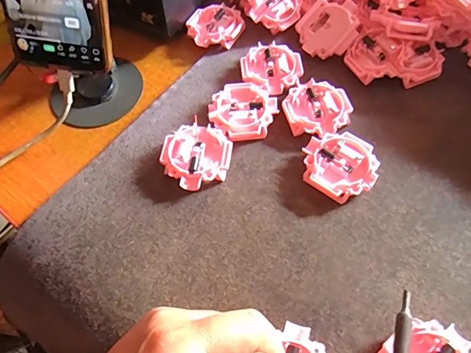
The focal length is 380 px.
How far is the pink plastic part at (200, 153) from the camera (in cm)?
29.5
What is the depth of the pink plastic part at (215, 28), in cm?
36.5
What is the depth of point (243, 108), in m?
0.305
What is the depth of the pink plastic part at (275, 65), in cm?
33.5
